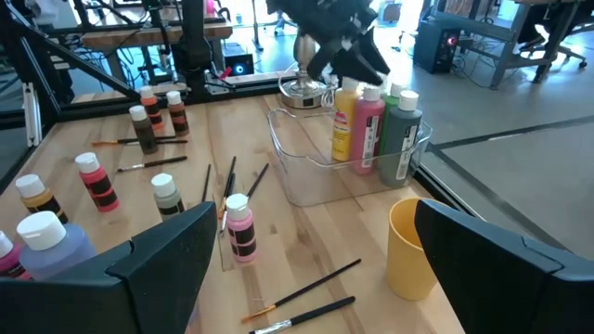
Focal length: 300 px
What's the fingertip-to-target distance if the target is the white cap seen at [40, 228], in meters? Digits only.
0.263
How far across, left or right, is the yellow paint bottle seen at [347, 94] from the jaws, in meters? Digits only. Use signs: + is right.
0.079
